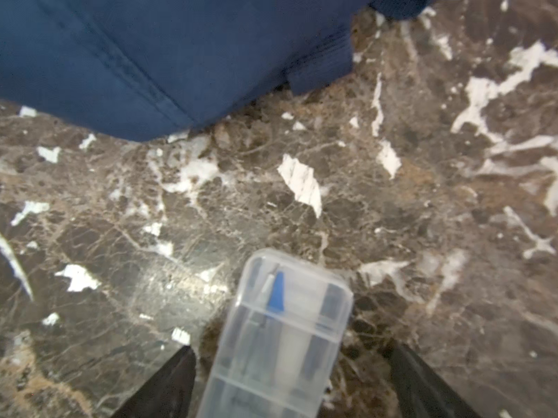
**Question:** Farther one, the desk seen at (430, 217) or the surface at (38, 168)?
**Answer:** surface at (38, 168)

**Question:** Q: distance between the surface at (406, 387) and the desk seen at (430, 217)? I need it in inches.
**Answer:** 2.4

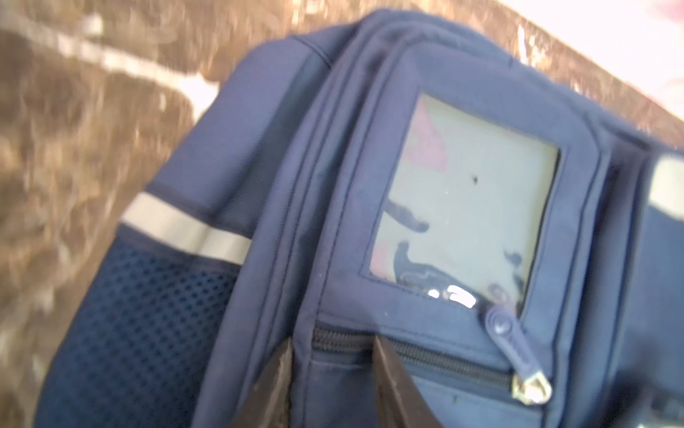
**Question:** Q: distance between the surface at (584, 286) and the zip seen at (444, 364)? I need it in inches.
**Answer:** 3.2

